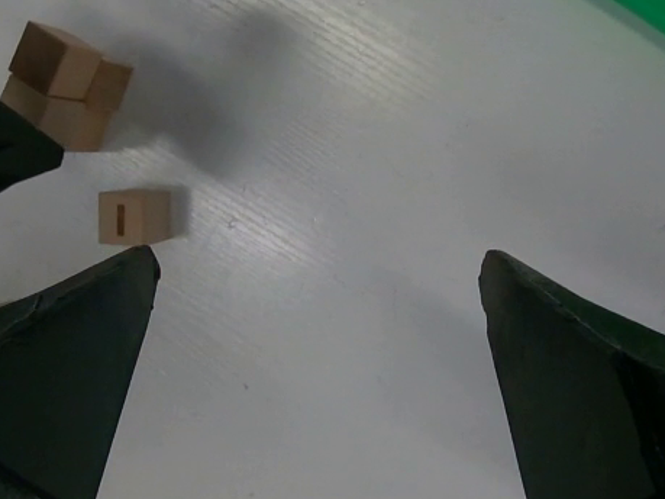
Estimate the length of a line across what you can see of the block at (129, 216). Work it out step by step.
True size ≈ 4.0 cm
Edge pixels: (99, 216), (170, 216)
Apparent size = 170 - 99 = 71 px
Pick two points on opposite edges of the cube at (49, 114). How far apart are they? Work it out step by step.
True size ≈ 6.1 cm
Edge pixels: (3, 94), (103, 138)
Apparent size = sqrt((103 - 3)^2 + (138 - 94)^2) = 109 px
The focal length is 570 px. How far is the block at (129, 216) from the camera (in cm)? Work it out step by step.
Depth = focal length * true size / apparent size = 570 * 4.0 / 71 = 32.1 cm
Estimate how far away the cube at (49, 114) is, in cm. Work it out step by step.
Depth = focal length * true size / apparent size = 570 * 6.1 / 109 = 31.9 cm
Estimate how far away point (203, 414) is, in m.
0.354
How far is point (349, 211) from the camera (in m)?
0.323
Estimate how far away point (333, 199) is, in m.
0.325
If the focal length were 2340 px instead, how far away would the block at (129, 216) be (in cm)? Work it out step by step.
Depth = focal length * true size / apparent size = 2340 * 4.0 / 71 = 131.8 cm
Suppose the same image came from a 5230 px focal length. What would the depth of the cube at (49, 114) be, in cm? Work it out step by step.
Depth = focal length * true size / apparent size = 5230 * 6.1 / 109 = 292.7 cm
